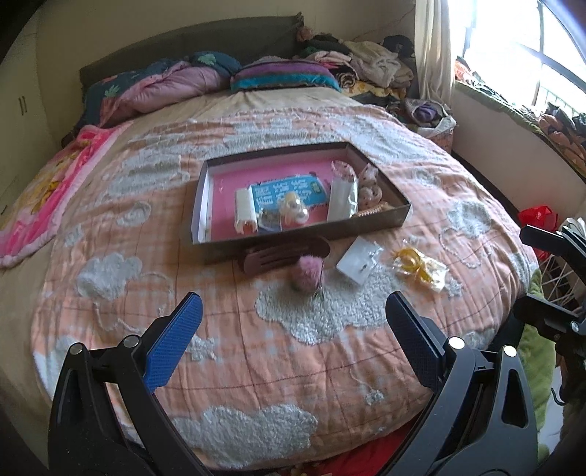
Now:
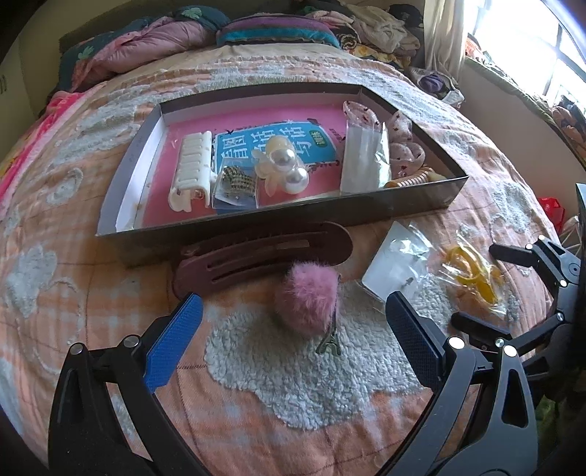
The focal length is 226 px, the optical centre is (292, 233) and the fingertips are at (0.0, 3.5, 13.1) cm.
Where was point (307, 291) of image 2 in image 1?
[306, 266]
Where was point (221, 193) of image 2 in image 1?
[262, 224]
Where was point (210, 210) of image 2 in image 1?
[255, 232]
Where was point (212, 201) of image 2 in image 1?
[257, 228]
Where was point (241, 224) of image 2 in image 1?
[273, 238]
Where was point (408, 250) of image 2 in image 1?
[365, 251]
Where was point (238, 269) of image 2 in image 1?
[273, 260]
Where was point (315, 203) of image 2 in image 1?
[312, 227]
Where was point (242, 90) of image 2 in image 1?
[264, 152]
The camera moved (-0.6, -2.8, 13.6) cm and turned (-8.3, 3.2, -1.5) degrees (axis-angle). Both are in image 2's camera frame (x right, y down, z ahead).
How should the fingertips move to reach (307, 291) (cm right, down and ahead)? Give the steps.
Match in image 1: (306, 266)
Lens distortion: small
Corrected for the turn = (306, 266) rotated by (8.3, -3.2, 1.5) degrees = (293, 233)
Disparity in y = 233 - 291 = -58 px
Pixels from centre = 233 - 233 = 0 px
Depth = (focal length * move down - pixels from centre * move ahead) / disparity = (226 * (-2.8) - 0 * 13.6) / (-58) = (-632.8 - 0) / (-58) = -632.8 / (-58) = 10.9 cm
Right of the camera = (x - centre x) * depth / focal length = (307 - 292) * 10.9 / 226 = 0.7 cm
Down from the camera = (y - centre y) * depth / focal length = (291 - 233) * 10.9 / 226 = 2.8 cm
From the fingertips = (right, down, depth) - fingertips = (0.7, 2.8, 10.9) - (0.0, 3.5, 13.1) = (0.7, -0.7, -2.2) cm
If I closed now, would that point be between the fingertips? maybe
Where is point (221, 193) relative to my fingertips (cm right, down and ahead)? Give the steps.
Match in image 1: (262, 224)
Lens distortion: too large to triangulate
Depth: about 14.8 cm
Right of the camera: about -4.8 cm
Down from the camera: about -2.7 cm
From the fingertips = (right, down, depth) - fingertips = (-4.8, -2.7, 14.8) - (0.0, 3.5, 13.1) = (-4.8, -6.2, 1.7) cm
If I closed now, would that point be between the fingertips? no
